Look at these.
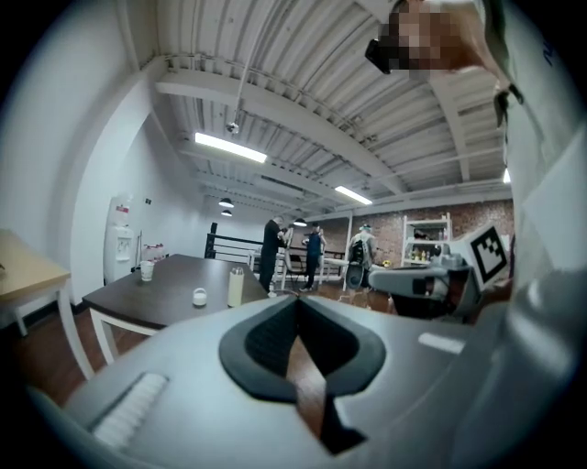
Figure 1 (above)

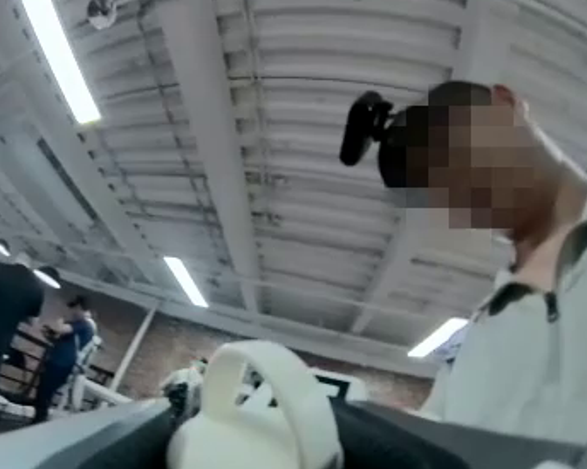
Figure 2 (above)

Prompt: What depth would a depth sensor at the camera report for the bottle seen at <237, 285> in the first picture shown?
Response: About 0.55 meters

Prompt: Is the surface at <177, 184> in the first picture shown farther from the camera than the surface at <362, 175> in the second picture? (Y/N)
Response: Y

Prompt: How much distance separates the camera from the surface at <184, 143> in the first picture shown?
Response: About 2.36 meters

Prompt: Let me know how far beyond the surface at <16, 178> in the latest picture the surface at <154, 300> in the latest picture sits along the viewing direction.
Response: About 1.60 meters

